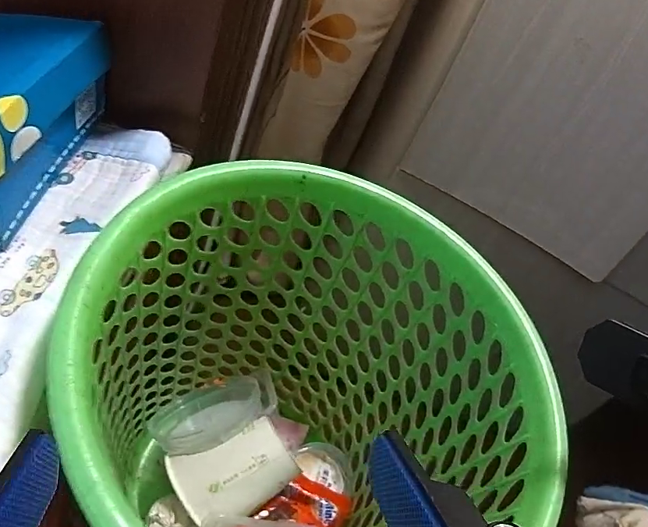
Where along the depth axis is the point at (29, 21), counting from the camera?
26.0cm
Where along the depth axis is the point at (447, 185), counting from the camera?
61.0cm
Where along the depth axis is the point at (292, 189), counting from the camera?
29.8cm
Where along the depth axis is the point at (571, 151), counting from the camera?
53.5cm
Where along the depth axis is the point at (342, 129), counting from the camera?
84.2cm
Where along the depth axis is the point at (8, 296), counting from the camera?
21.8cm
